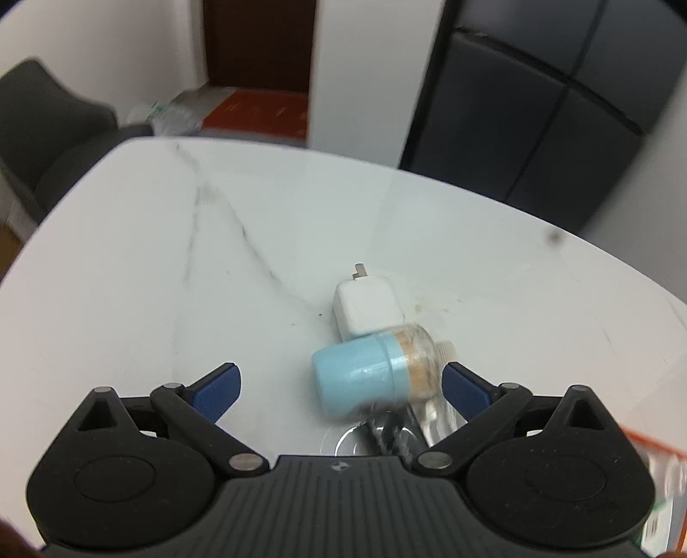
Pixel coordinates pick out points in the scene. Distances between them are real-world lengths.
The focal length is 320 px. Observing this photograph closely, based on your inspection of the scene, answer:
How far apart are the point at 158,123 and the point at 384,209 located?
4.976 ft

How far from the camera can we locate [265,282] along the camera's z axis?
9.73 inches

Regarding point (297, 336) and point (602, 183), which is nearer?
point (297, 336)

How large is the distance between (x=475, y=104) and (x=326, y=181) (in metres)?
0.86

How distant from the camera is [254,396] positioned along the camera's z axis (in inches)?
7.94

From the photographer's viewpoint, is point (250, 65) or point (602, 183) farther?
point (250, 65)

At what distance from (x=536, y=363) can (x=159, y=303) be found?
1.040ft

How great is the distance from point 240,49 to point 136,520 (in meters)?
2.27

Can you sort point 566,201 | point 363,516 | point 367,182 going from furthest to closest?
point 566,201 > point 367,182 > point 363,516

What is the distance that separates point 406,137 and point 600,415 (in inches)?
45.35

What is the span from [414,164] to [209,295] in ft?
3.58

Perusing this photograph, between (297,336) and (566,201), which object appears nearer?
(297,336)

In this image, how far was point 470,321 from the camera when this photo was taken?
0.826ft

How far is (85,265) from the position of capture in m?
0.23

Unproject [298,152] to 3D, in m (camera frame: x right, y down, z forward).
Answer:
(-0.050, -0.161, 0.336)

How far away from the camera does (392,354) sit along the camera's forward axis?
18.1 cm

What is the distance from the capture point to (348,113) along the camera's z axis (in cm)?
97.2

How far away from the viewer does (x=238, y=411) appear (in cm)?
19.5

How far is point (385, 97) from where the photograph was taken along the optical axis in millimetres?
896

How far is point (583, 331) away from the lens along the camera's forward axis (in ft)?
0.86

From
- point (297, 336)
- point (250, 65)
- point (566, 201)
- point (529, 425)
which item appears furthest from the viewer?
point (250, 65)

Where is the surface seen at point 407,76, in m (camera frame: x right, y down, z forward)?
(0.202, -0.681, 0.816)

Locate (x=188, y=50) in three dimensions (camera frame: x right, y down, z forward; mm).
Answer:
(-975, -1552, 1416)
